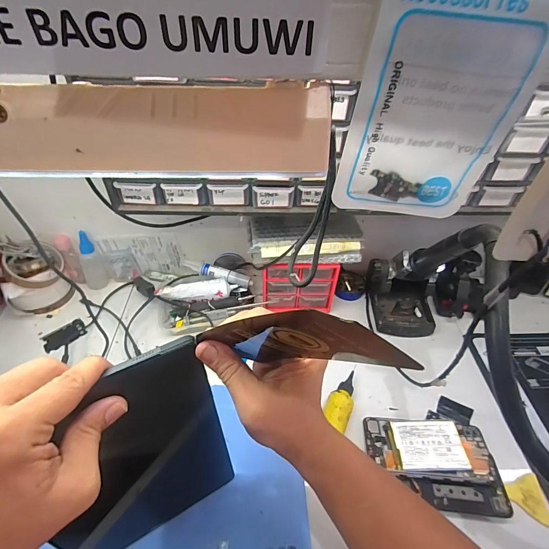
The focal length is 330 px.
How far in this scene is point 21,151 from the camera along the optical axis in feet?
0.53

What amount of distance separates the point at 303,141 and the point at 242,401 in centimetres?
17.7

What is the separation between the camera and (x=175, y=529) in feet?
1.22

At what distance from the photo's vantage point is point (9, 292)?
54.2 centimetres

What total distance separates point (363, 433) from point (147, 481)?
29.0 centimetres

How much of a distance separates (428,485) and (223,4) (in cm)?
50.7

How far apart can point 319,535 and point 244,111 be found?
0.44 meters

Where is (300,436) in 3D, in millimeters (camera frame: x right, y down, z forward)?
(19, 122, 250)

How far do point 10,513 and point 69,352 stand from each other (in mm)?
412

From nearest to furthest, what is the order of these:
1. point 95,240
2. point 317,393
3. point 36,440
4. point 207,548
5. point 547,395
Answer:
point 36,440, point 317,393, point 207,548, point 547,395, point 95,240

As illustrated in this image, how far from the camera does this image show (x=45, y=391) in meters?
0.19

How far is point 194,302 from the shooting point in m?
0.57

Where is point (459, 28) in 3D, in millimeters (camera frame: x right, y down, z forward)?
(76, -101, 136)

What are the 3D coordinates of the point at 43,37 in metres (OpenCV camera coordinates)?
(-0.099, -0.101, 0.143)

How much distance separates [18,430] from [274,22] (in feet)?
0.75

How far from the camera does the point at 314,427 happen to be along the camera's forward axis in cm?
25.6

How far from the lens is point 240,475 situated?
41.1 cm

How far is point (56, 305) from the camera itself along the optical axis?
59.4cm

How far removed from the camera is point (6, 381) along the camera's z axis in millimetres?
191

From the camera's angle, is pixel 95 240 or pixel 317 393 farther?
pixel 95 240

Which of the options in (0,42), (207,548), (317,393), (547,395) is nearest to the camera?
(0,42)

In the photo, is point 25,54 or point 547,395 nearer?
point 25,54

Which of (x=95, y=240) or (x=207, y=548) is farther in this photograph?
(x=95, y=240)
